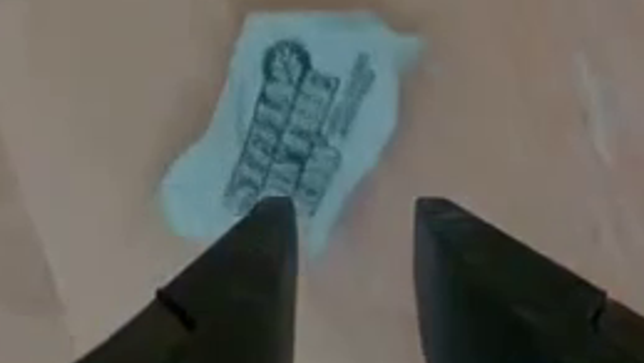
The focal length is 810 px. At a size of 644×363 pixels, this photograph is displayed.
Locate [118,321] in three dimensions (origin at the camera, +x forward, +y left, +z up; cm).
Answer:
(16.1, 4.1, -2.8)

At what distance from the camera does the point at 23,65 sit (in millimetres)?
140

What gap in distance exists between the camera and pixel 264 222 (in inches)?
3.79

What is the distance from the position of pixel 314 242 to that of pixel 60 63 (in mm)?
58

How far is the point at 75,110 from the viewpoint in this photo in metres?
0.144

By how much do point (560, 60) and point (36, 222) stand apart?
0.102 metres

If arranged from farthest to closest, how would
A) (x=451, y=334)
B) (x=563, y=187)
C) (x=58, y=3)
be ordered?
(x=563, y=187)
(x=58, y=3)
(x=451, y=334)

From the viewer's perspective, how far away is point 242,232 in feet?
0.306

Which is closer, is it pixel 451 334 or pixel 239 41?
pixel 451 334

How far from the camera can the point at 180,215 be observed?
0.151 meters

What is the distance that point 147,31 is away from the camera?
139 millimetres

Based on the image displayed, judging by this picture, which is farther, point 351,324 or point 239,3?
point 351,324

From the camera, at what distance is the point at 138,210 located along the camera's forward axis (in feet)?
0.499

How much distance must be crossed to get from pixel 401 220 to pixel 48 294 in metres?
0.070

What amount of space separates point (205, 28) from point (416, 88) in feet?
0.131

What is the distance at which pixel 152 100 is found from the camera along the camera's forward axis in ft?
0.473

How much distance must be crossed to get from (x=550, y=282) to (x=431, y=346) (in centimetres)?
2.4

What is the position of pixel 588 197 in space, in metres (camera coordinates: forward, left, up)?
(0.158, -0.050, -0.003)

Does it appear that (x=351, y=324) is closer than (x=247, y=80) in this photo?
No

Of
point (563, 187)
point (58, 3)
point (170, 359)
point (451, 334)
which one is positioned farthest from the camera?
point (563, 187)

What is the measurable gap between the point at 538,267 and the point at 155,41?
83mm

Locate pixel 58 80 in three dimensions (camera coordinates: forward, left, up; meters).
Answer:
(0.141, 0.048, 0.018)

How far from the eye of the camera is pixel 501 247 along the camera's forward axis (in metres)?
0.091
